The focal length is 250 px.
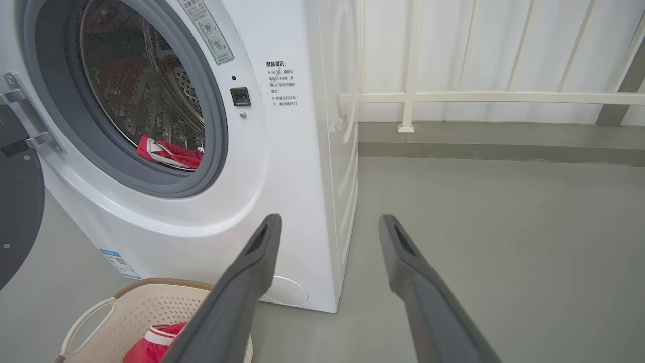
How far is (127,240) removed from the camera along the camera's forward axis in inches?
19.84

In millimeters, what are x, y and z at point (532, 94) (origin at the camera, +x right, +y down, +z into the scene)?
(813, -330, 922)

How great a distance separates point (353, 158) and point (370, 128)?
0.569 m

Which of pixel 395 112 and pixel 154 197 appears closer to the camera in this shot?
pixel 154 197

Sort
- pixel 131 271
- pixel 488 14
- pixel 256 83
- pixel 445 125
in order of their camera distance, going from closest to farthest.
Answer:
pixel 256 83
pixel 131 271
pixel 488 14
pixel 445 125

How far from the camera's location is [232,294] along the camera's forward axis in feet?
0.215

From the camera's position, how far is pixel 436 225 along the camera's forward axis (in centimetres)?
68.9

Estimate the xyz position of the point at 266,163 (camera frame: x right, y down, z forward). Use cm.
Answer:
(-6.9, -2.1, 31.9)

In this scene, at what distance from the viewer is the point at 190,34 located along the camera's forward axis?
0.872 ft

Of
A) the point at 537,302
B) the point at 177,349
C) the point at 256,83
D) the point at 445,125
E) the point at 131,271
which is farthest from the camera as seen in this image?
the point at 445,125

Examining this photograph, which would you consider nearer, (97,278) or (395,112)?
(97,278)

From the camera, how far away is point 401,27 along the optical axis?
0.916 metres

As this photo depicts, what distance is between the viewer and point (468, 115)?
1.083 meters

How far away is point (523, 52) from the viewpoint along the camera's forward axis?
2.859ft

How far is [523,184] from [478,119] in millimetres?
403

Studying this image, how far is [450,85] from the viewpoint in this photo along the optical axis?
3.266 ft

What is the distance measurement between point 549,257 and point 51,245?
4.808ft

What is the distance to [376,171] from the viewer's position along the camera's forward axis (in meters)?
0.957

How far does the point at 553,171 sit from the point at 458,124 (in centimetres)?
39.0

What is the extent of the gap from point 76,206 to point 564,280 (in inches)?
40.02

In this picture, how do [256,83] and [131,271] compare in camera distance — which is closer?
[256,83]

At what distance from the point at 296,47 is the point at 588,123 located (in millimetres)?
1366

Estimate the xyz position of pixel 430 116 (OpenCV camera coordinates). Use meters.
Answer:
(0.499, -0.291, 1.122)
